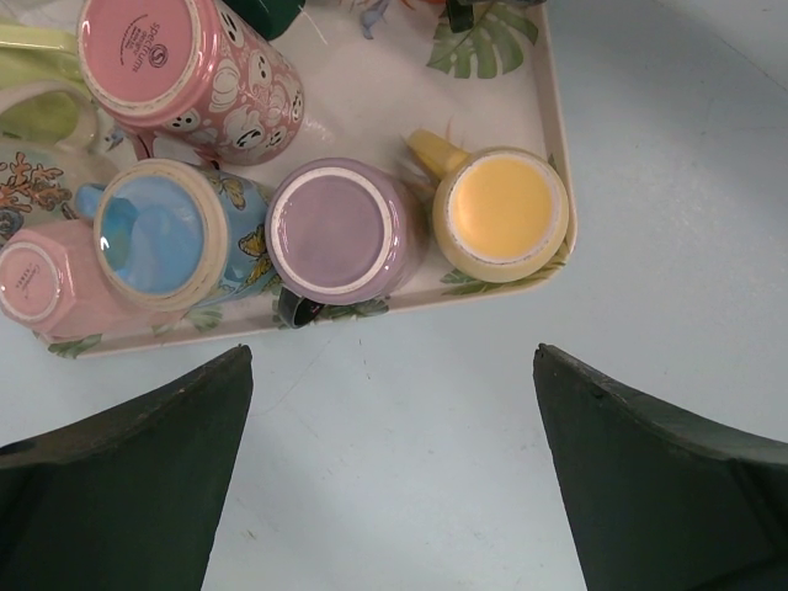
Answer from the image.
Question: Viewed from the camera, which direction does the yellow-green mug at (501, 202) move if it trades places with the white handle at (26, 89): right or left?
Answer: Left.

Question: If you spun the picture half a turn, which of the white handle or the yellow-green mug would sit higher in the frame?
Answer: The yellow-green mug.

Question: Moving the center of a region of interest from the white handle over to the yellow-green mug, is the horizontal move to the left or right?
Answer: Right.

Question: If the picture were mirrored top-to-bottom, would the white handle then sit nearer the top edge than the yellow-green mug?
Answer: No.

